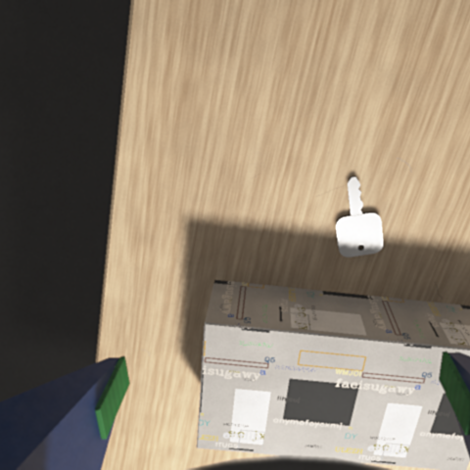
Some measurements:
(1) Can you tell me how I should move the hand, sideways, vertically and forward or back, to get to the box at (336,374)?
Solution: Right by 3.3 cm; down by 10.0 cm; forward by 12.0 cm.
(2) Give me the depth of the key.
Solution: 27.7 cm.
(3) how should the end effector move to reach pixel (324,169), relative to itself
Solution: Right by 2.6 cm; up by 0.8 cm; forward by 16.6 cm.
